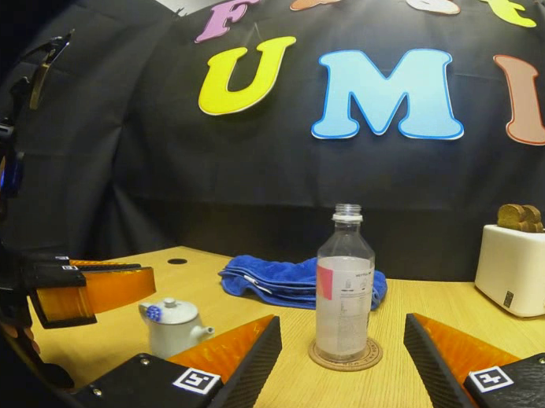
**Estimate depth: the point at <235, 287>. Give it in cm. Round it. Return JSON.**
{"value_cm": 44}

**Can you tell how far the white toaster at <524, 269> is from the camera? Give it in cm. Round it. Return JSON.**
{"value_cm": 20}

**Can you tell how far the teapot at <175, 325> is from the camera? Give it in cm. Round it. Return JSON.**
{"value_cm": 19}

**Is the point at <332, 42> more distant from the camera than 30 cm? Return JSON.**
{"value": true}

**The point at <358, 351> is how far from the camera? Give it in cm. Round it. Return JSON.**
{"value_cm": 20}

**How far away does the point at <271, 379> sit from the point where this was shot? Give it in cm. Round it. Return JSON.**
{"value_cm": 19}

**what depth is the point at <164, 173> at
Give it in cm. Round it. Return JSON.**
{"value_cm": 75}

